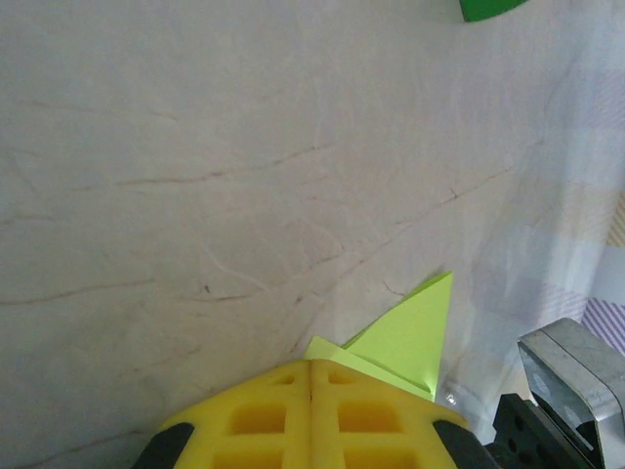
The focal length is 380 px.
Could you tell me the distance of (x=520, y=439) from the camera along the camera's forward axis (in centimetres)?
19.0

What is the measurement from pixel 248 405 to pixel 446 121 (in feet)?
0.31

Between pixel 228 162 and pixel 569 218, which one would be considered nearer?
pixel 228 162

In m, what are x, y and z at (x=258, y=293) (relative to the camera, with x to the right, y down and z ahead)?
(-0.010, 0.011, 0.076)

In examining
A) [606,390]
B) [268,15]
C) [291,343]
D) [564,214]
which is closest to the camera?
[268,15]

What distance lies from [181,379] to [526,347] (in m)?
0.14

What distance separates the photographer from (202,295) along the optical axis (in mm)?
67

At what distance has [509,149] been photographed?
6.29 inches

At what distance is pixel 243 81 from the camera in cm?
6.2

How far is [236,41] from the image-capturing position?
6.0 centimetres

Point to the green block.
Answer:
(488,9)

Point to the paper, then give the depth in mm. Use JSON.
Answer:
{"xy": [410, 333], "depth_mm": 130}

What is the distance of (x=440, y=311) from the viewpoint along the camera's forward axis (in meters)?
0.14

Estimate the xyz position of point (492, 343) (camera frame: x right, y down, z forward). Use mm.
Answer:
(107, 62, 220)

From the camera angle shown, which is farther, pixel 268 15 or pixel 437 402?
pixel 437 402

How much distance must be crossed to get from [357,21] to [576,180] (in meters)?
0.28

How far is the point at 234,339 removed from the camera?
0.07 meters

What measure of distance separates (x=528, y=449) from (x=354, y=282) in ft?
0.50

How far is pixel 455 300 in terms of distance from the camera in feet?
0.52
